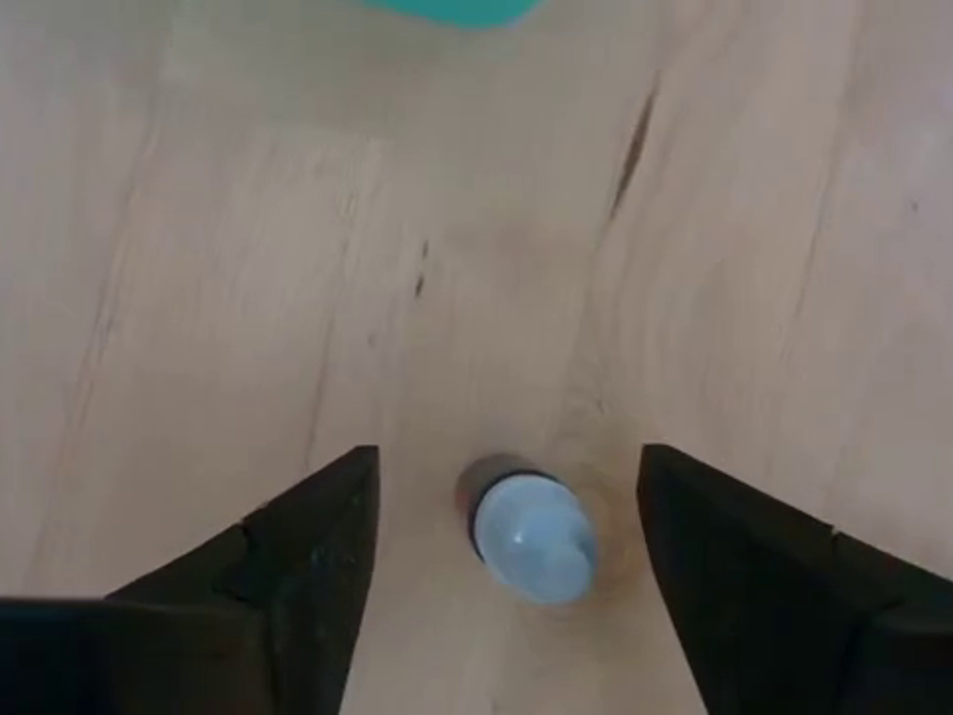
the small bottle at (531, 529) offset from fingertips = Right 1 cm; down 0 cm; back 1 cm.
